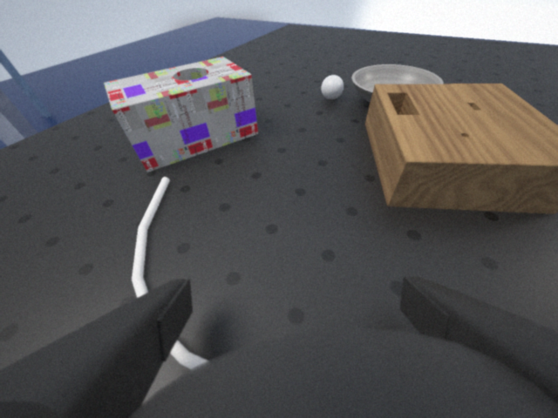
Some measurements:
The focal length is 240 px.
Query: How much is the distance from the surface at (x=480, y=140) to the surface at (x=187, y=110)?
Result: 219 mm
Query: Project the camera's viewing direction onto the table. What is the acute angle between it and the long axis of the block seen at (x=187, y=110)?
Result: 61 deg
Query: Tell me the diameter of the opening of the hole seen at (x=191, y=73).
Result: 32 mm
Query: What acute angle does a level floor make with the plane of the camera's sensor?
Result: 42 deg
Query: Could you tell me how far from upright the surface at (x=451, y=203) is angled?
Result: 0 deg
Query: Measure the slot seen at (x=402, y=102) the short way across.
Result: 17 mm
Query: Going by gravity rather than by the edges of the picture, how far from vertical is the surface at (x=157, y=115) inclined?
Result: 0 deg
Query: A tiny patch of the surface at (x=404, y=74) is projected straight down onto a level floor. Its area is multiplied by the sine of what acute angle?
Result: 35 deg
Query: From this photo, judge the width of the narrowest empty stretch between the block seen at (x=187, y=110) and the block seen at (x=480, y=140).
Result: 114 mm
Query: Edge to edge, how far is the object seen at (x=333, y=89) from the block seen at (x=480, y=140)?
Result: 58 mm
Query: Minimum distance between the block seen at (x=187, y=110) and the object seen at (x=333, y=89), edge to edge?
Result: 103 mm
